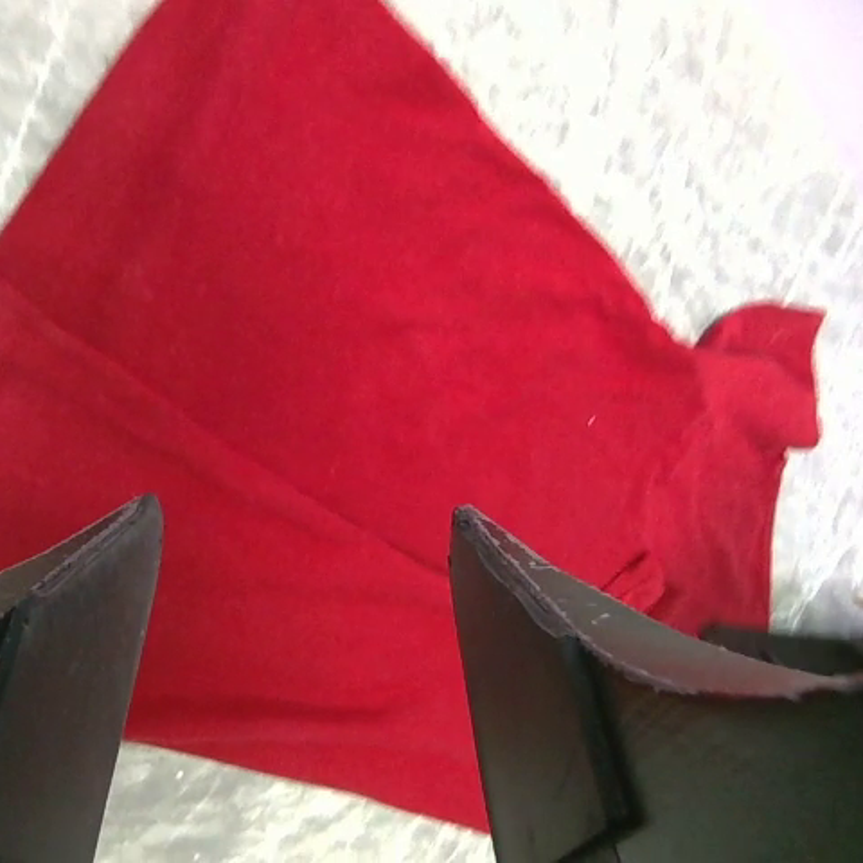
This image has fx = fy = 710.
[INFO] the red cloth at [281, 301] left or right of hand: Left.
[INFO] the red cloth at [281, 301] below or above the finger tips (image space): Above.
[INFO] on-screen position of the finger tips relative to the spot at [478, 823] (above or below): Above.
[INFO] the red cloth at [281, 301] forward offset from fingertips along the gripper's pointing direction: 166 mm.
